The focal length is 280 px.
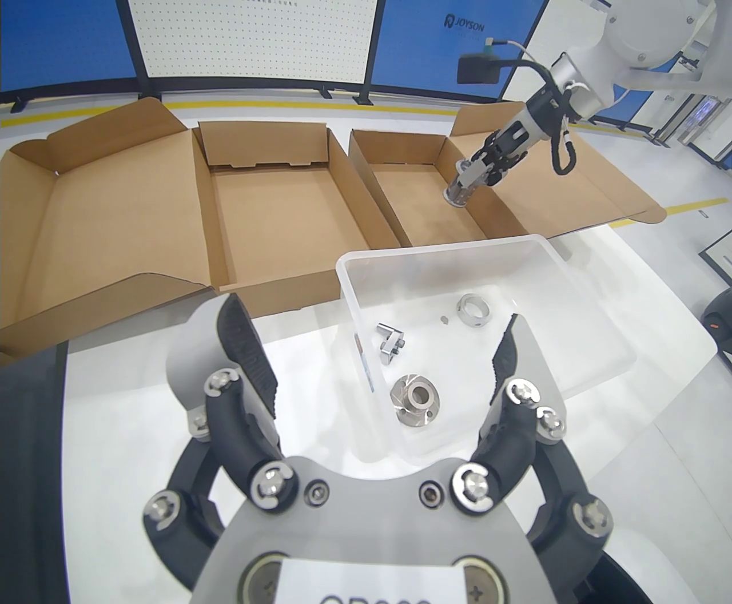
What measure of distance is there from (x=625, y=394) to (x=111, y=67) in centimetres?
245.9

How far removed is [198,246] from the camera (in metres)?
0.290

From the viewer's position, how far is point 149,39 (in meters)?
1.301

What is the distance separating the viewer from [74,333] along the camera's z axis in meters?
0.242

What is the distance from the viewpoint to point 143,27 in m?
1.247

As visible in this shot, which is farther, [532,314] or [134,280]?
[532,314]

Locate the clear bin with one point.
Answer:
(441, 245)

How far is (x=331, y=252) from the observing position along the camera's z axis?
1.338 ft

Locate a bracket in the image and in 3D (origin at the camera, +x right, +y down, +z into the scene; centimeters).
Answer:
(388, 342), at (3.1, 4.7, 33.3)

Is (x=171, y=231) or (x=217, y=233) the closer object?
(x=171, y=231)

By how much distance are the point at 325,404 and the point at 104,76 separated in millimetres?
2234

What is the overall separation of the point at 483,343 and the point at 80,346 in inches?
19.12

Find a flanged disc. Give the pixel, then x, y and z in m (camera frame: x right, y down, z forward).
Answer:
(414,401), at (0.058, 0.108, 0.303)

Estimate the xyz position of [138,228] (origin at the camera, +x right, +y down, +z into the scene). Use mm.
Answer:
(-260, -87, 303)

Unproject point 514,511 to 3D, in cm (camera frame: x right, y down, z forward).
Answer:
(15.3, 21.0, 26.5)

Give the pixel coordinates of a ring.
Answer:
(473,308)

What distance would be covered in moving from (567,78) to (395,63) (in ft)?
6.637

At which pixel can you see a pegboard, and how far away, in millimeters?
(250,35), 1443 millimeters

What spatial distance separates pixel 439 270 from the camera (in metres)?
0.362

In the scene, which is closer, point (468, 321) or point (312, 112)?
point (468, 321)

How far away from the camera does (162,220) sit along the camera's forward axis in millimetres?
309

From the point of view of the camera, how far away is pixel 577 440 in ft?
1.061
